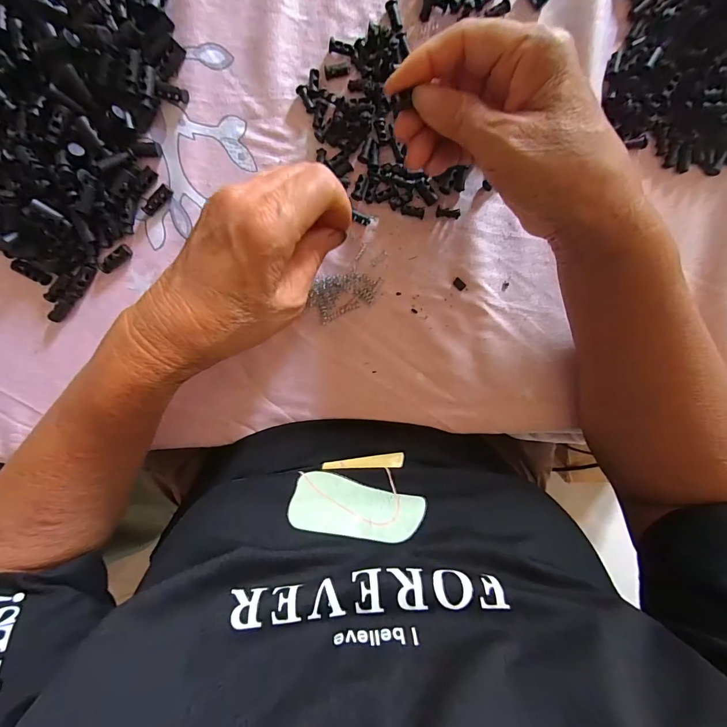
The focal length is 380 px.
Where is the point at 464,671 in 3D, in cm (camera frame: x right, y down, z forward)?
(4.0, 12.3, 15.1)

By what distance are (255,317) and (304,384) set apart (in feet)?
0.322

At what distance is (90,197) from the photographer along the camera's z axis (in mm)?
253

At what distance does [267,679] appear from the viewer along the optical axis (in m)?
0.154

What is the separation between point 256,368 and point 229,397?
0.032 metres

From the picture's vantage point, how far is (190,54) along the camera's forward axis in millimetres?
256

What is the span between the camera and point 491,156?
0.191 meters

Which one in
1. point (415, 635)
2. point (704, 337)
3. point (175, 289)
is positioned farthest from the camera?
point (704, 337)

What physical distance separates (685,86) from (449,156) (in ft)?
0.545

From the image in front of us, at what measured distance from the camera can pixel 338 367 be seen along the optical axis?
0.948 ft

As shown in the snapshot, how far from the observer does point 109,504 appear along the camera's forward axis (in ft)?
0.805

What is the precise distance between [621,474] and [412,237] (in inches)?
8.94

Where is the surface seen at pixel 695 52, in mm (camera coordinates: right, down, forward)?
(214, -201, 244)

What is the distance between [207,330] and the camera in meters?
0.194

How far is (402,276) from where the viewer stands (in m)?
0.279

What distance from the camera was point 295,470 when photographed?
0.818 ft

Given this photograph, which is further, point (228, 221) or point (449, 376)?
point (449, 376)

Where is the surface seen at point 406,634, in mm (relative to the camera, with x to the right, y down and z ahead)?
(19, 121, 169)

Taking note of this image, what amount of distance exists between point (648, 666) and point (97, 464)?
292 mm

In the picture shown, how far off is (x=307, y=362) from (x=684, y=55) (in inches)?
12.74

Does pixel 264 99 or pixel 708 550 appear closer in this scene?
pixel 708 550

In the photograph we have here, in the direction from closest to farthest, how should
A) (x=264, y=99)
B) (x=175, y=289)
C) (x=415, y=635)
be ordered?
(x=415, y=635) < (x=175, y=289) < (x=264, y=99)
